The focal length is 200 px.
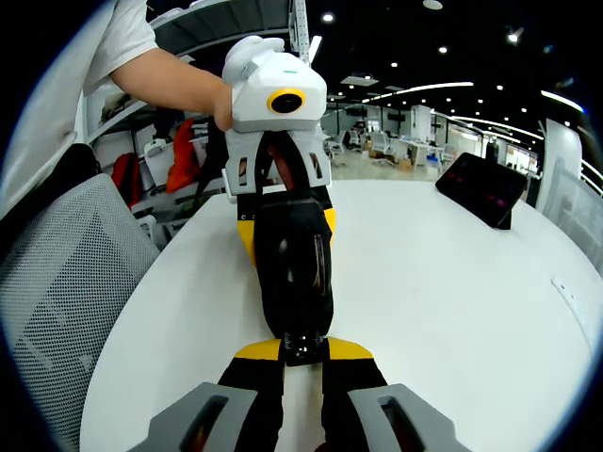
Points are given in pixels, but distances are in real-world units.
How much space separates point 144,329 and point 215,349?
0.268ft

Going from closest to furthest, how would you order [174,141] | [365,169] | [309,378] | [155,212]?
[309,378]
[174,141]
[155,212]
[365,169]

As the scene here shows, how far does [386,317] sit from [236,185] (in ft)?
0.542

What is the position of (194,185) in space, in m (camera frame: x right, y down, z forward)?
(-0.577, -0.286, 0.909)

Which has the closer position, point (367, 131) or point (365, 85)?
point (365, 85)

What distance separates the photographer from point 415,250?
211 millimetres

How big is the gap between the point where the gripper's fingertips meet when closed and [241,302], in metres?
0.069

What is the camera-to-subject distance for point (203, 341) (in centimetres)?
12.5

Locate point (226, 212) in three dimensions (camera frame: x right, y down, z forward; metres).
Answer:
(-0.142, -0.049, 0.344)

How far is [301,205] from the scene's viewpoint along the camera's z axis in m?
0.116

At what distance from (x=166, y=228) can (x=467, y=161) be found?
5.683 feet

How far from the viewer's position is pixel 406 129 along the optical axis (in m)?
4.578

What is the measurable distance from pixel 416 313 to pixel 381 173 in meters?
3.678

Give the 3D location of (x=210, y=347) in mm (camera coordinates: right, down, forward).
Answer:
(-70, 81, 121)

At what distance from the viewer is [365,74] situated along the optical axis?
3359 mm

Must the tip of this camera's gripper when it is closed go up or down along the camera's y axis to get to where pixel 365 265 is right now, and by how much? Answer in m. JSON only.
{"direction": "up", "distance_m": 0.035}

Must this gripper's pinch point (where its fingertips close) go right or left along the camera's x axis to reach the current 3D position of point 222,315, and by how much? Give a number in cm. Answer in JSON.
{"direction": "left", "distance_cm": 7.2}

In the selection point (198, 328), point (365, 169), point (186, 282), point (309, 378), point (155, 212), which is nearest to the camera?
point (309, 378)

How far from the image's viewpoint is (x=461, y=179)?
34.8 cm

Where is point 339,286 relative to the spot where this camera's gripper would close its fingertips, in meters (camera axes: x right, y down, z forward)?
(0.028, -0.019, 0.048)

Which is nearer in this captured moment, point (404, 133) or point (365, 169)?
point (365, 169)

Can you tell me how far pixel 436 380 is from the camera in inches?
3.33

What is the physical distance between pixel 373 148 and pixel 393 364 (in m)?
5.086

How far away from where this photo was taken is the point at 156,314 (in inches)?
5.59

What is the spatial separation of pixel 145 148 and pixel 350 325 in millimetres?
1420

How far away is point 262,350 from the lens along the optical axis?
86 mm
